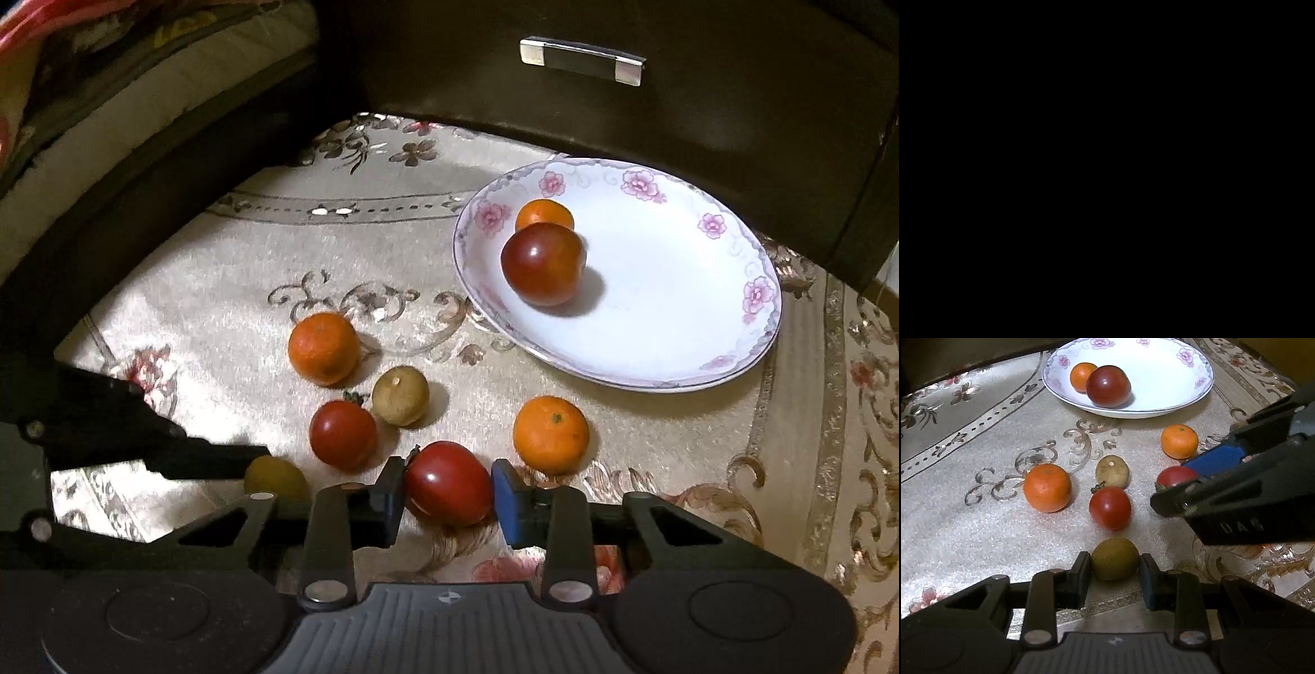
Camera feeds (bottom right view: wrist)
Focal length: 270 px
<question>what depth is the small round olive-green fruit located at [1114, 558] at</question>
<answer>Roughly 14.0 centimetres.</answer>
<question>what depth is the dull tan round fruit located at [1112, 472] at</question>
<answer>Roughly 18.3 centimetres.</answer>
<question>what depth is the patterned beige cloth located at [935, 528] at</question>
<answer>Roughly 17.8 centimetres.</answer>
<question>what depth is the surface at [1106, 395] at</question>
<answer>Roughly 21.6 centimetres.</answer>
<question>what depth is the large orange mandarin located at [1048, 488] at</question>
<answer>Roughly 17.1 centimetres.</answer>
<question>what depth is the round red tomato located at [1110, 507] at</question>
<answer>Roughly 16.6 centimetres.</answer>
